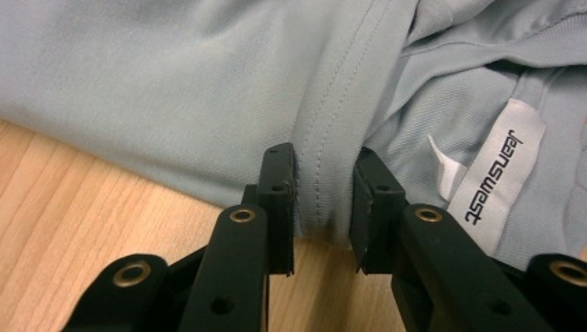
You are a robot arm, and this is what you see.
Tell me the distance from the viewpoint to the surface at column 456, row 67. 4.3 inches
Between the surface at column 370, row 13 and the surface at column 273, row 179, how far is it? 2.4 inches
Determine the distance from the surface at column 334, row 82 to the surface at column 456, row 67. 2.1 inches
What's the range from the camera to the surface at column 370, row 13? 3.6 inches
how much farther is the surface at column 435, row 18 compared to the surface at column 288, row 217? 1.3 inches
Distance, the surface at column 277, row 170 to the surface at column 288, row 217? 0.5 inches
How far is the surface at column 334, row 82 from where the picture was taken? 3.5 inches
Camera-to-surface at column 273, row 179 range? 3.1 inches
